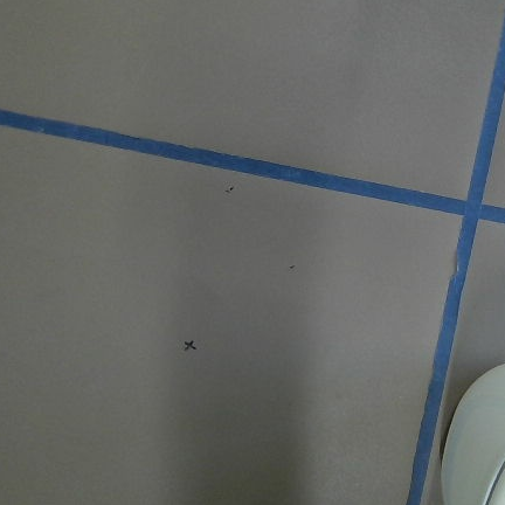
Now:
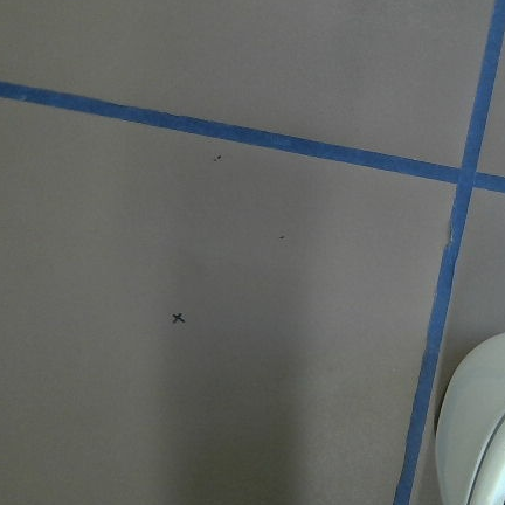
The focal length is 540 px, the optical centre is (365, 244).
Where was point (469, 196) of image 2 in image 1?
[475, 228]
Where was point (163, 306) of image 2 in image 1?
[174, 333]
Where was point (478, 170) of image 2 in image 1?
[484, 202]
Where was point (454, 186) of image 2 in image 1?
[460, 217]
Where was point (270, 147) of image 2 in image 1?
[281, 179]
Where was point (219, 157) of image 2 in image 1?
[231, 188]
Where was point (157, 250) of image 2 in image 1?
[169, 279]
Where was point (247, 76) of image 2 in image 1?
[259, 110]
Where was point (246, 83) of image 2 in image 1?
[258, 117]
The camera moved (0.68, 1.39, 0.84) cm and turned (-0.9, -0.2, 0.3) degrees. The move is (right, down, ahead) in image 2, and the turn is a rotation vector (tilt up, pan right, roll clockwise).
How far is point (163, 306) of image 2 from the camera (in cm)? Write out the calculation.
Same point in image 1: (174, 333)
Lens distortion: small
With the camera's turn undone = (174, 333) rotated by (0.9, 0.2, -0.3) degrees = (177, 325)
Shift in y = 325 - 306 = 19 px
Pixels from centre = 325 - 244 = 81 px
Depth = (focal length × move down - pixels from centre × move ahead) / shift = (540 × 1.39 - 81 × 0.84) / 19 = (750.6 - 68.04) / 19 = 682.56 / 19 = 35.9 cm
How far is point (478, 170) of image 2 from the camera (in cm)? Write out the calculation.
Same point in image 1: (484, 202)
Lens distortion: small
With the camera's turn undone = (484, 202) rotated by (0.9, 0.2, -0.3) degrees = (486, 193)
Shift in y = 193 - 170 = 23 px
Pixels from centre = 193 - 244 = -51 px
Depth = (focal length × move down - pixels from centre × move ahead) / shift = (540 × 1.39 - (-51) × 0.84) / 23 = (750.6 - (-42.84)) / 23 = 793.44 / 23 = 34.5 cm
